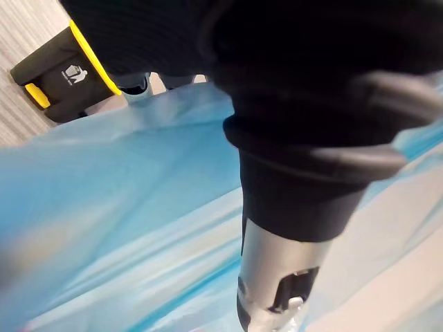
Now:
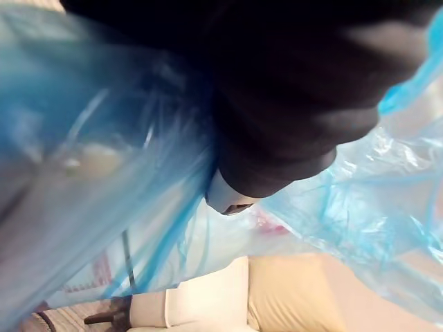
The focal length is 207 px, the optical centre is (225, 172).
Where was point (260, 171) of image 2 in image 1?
moved
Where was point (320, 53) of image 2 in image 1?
on the gripper
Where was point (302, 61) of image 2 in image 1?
on the gripper
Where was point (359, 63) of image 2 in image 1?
on the gripper
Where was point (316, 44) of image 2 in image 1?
on the gripper
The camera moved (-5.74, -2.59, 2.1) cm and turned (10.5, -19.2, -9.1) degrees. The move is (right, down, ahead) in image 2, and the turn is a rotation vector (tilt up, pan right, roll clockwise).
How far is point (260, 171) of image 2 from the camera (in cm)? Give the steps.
Match in image 1: it moved, so can't triangulate
Estimated depth ≈ 7.0 cm
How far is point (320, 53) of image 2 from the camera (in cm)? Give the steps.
Match in image 1: it moves with the camera, so can't triangulate
Estimated depth ≈ 3.8 cm
